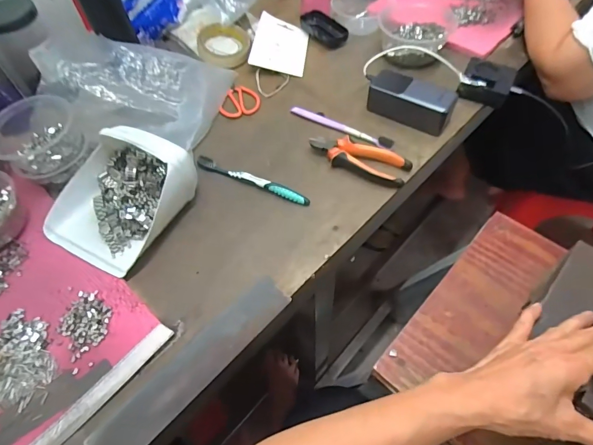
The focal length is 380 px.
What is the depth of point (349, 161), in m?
0.543
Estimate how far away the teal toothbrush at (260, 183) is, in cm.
54.3
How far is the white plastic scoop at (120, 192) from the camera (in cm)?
49.4
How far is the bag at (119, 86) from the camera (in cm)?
60.1
